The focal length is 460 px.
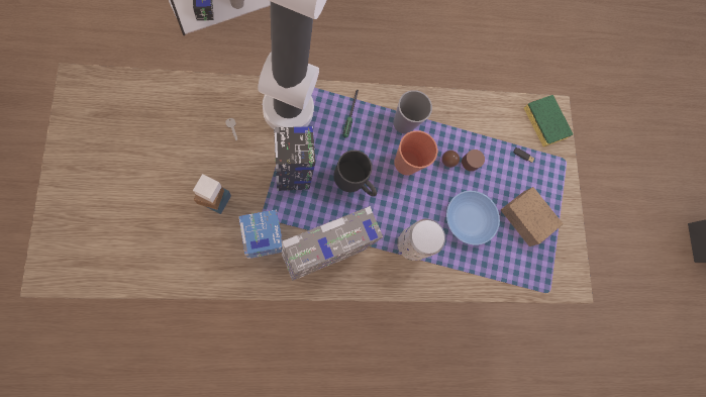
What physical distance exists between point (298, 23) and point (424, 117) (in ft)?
1.388

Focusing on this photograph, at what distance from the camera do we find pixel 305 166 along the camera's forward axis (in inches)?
33.49

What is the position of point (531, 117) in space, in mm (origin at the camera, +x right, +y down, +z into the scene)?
(432, -196, 1135)

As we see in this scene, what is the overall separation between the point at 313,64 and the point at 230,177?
955mm

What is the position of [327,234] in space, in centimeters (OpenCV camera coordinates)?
(-4.4, 6.2, 79.0)

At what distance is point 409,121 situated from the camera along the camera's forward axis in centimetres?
99.6

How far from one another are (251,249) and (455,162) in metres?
0.489

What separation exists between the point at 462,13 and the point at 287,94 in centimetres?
137.1

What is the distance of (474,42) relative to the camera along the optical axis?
6.403 feet

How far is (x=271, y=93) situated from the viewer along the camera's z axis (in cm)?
89.7

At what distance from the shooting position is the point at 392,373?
1.598 meters

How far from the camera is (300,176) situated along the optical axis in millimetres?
914

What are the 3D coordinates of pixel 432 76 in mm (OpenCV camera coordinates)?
(322, -496, 1887)

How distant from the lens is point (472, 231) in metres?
1.052

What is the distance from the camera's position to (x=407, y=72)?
1.874 meters

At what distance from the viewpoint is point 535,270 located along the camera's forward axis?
3.471 feet

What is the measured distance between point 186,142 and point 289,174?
11.03 inches
